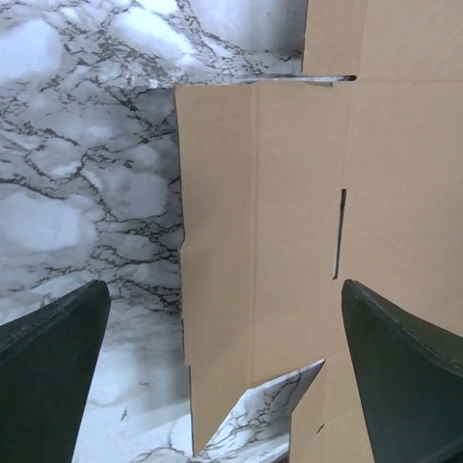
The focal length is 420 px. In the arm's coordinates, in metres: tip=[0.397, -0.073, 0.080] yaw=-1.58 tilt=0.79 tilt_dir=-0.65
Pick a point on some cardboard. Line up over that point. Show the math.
Cardboard: at (428, 178)
Where the gripper would land: (159, 245)
Gap right in the picture ≈ 0.197 m
Gap up in the picture ≈ 0.020 m
Picture right, in the arm's axes = (cos(yaw), sin(yaw)) = (cos(-1.58), sin(-1.58)) = (-0.009, -1.000)
Picture up, in the arm's axes = (-sin(yaw), cos(yaw)) = (1.000, -0.009)
Move = gap right * picture right + gap up * picture up = 0.197 * (-0.009, -1.000) + 0.020 * (1.000, -0.009) = (0.018, -0.197) m
Goal = tip + move = (0.397, -0.073) + (0.018, -0.197) = (0.415, -0.270) m
Distance to move = sqrt(0.018^2 + (-0.197)^2) = 0.198 m
Already lined up (within 0.02 m)? 0.198 >= 0.02, so no
